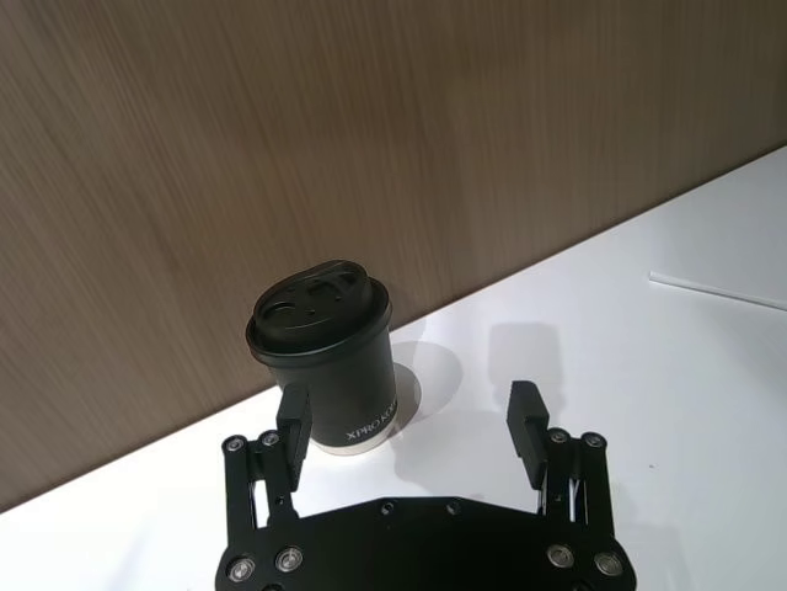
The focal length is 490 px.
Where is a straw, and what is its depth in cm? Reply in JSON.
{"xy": [719, 289], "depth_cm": 38.2}
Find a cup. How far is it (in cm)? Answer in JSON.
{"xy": [322, 357], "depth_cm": 26.1}
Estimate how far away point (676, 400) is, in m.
0.298
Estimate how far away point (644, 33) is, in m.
0.433
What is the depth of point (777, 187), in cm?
50.8
